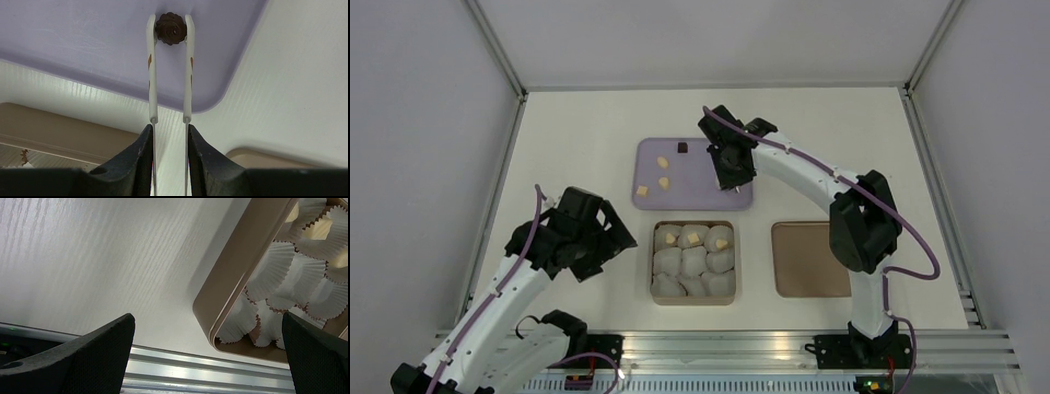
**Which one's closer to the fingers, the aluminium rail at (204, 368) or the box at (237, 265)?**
the box

